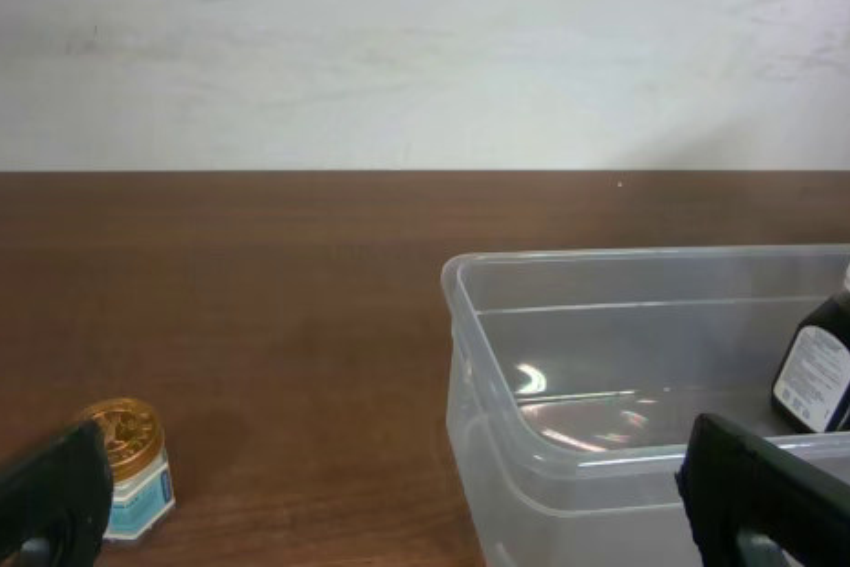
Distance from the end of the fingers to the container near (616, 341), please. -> 26.7 centimetres
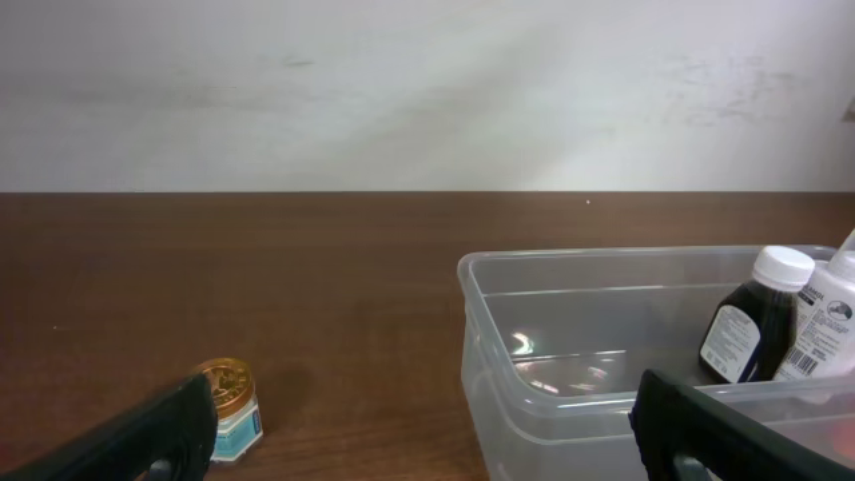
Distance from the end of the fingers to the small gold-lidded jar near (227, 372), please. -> 19.7 centimetres
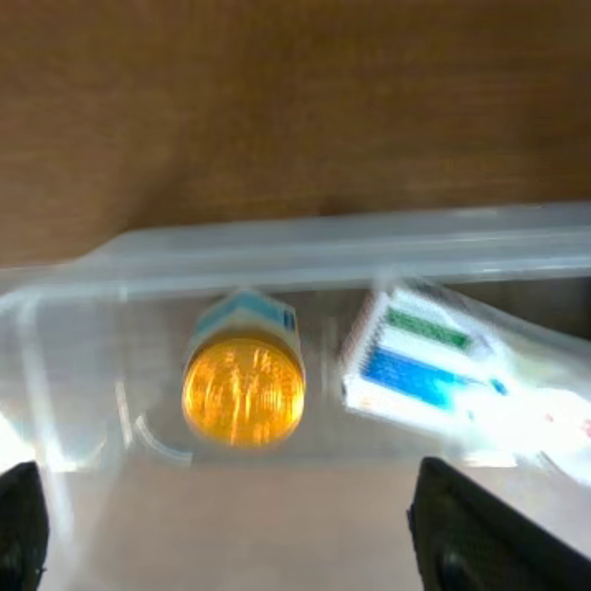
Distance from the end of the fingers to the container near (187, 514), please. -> 18.1 centimetres
